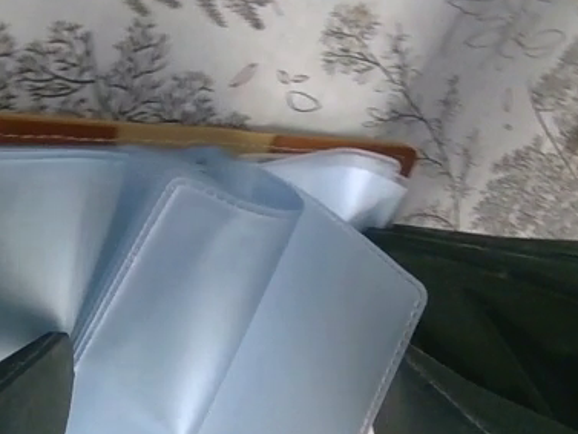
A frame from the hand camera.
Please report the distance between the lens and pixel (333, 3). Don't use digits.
Sixteen centimetres

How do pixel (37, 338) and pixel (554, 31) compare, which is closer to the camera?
Pixel (37, 338)

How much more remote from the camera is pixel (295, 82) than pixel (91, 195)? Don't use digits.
Three centimetres

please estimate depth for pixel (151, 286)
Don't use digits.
Fourteen centimetres

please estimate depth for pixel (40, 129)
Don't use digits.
Thirteen centimetres

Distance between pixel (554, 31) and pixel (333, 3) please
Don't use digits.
Ten centimetres

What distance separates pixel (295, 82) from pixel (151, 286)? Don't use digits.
Six centimetres

